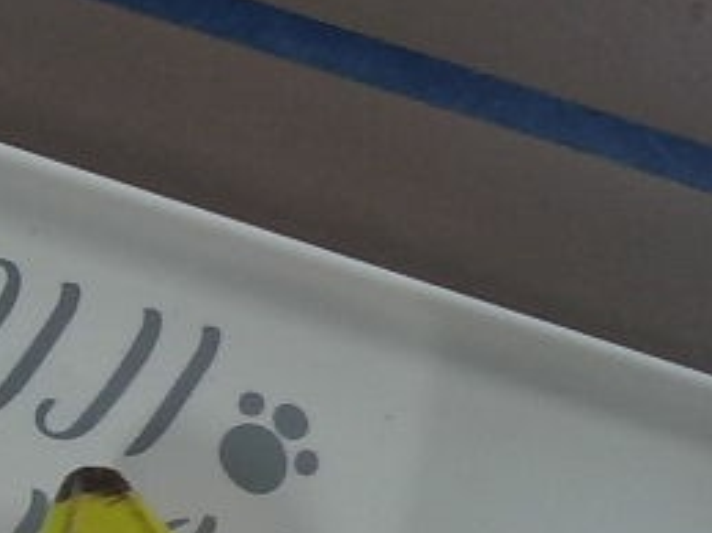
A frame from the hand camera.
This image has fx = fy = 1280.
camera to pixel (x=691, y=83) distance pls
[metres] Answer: 0.280 m
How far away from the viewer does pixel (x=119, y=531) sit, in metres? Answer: 0.213 m
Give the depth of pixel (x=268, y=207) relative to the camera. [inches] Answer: 10.0 in
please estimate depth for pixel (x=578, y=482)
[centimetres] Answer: 26.3 cm
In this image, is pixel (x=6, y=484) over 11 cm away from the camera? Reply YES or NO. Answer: YES
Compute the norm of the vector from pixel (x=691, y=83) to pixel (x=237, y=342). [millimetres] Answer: 114 mm
